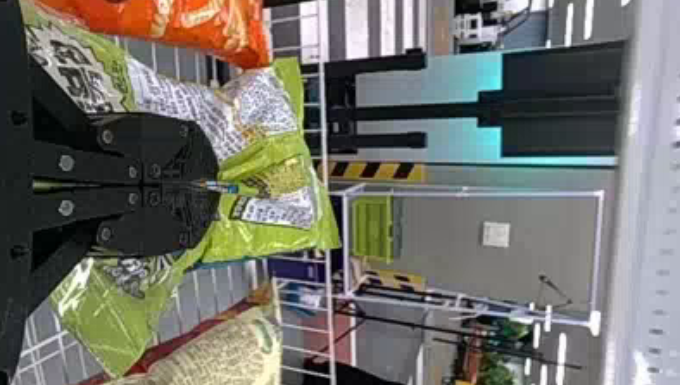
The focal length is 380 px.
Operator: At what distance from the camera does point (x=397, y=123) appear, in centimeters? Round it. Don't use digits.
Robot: Two hundred five centimetres
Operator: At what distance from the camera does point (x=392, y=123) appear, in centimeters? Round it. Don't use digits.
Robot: Two hundred six centimetres
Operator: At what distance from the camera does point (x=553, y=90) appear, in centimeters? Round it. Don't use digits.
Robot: One hundred ten centimetres
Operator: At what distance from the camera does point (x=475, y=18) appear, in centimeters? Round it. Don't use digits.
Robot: Eight hundred fifty-five centimetres
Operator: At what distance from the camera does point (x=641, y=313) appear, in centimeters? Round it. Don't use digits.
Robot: Twenty-nine centimetres
